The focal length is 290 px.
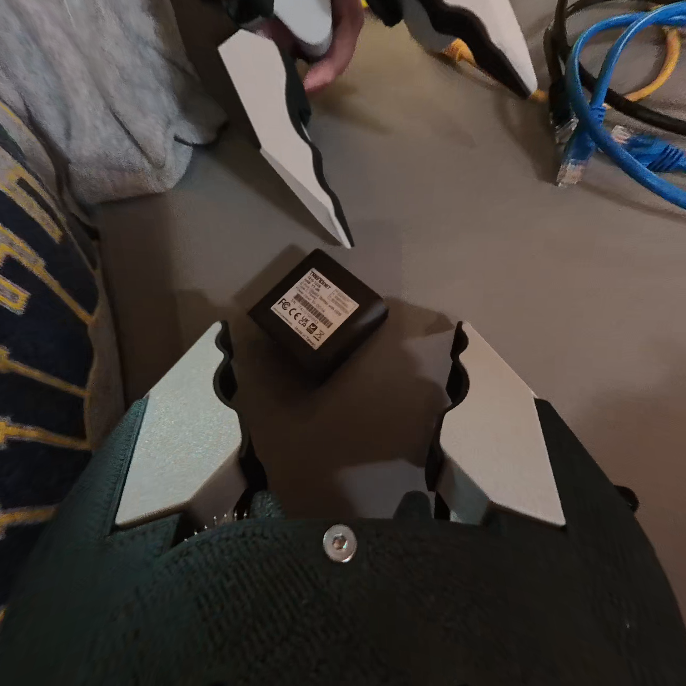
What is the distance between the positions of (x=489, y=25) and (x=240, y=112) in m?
0.107

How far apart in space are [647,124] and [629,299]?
0.112m

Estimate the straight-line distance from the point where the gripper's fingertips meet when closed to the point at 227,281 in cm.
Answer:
7.7

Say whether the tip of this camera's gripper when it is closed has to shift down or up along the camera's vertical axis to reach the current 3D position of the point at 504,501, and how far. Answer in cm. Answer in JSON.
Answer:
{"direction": "down", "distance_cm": 4.6}

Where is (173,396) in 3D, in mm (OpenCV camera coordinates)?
(-51, 16, 86)

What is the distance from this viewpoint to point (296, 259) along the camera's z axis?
0.573ft

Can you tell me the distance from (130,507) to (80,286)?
12.8 cm

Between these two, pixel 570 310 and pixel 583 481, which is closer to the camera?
pixel 583 481

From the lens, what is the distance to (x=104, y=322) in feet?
0.500

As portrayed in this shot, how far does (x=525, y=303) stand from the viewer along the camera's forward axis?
0.501 feet

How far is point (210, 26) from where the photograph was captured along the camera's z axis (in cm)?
12.4

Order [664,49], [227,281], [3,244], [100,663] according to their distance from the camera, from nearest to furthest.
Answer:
1. [100,663]
2. [3,244]
3. [227,281]
4. [664,49]

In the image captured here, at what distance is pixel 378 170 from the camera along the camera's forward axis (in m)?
0.190

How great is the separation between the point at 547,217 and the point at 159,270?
237 millimetres

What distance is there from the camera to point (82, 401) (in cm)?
11.9

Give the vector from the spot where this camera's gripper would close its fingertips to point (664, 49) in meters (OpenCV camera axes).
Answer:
(0.220, -0.188, 0.043)

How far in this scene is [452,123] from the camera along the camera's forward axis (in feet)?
0.643

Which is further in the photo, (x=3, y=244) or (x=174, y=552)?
(x=3, y=244)

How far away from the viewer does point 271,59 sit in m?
0.125

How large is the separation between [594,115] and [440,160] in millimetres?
79

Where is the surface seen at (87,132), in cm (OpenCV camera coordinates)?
(-15.5, -12.8, 17.5)

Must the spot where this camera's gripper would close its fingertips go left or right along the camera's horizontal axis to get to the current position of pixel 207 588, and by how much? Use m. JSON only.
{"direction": "left", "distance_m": 0.021}

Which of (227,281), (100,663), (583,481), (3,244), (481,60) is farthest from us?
(227,281)

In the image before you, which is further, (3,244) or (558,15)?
(558,15)

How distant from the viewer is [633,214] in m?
0.162

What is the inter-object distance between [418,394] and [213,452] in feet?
0.331

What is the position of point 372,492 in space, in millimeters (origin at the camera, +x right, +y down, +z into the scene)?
(14, 69, 132)
